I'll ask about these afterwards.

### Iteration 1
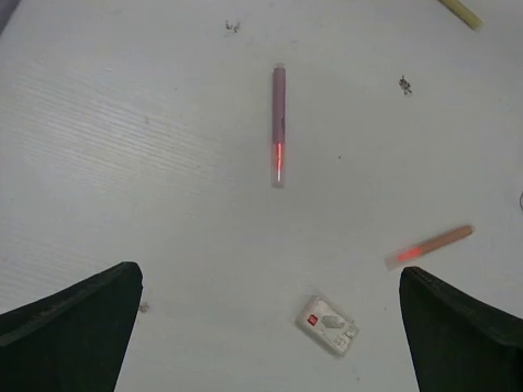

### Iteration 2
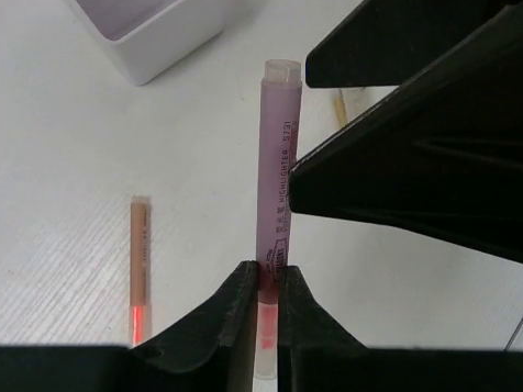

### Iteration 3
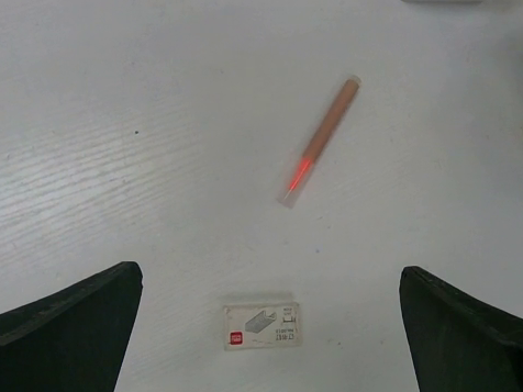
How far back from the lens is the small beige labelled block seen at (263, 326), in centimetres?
29.8 centimetres.

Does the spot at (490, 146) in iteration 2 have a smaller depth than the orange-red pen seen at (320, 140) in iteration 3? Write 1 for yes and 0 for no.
1

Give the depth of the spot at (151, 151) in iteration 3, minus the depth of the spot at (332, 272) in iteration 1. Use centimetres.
-9.0 centimetres.

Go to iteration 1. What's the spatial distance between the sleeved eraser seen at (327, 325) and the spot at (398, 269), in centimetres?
10.3 centimetres.

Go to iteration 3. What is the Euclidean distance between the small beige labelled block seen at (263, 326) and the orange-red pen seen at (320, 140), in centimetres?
14.6 centimetres.

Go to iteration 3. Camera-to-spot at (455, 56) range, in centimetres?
36.9 centimetres.

